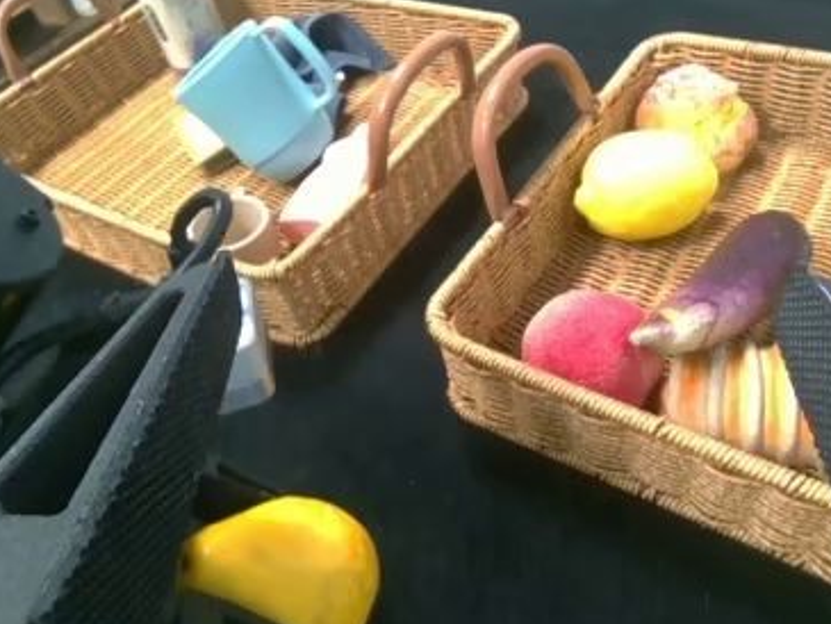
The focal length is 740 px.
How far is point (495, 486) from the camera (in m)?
0.384
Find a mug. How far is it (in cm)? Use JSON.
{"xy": [242, 89], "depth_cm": 53.6}
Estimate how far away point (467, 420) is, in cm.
41.4
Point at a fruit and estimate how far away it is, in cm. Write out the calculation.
Position in the image: (647, 185)
Endpoints: (581, 185), (716, 185)
Span in the image = 716 - 581 = 135 px
Physical span ≈ 8.1 cm
Distance = focal length * physical span / span in the image = 740 * 8.1 / 135 = 44.4 cm
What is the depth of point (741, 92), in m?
0.503
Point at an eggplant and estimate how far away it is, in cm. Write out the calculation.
Position in the image: (727, 299)
Endpoints: (699, 266), (755, 323)
Span in the image = sqrt((755 - 699)^2 + (323 - 266)^2) = 80 px
Physical span ≈ 3.7 cm
Distance = focal length * physical span / span in the image = 740 * 3.7 / 80 = 34.2 cm
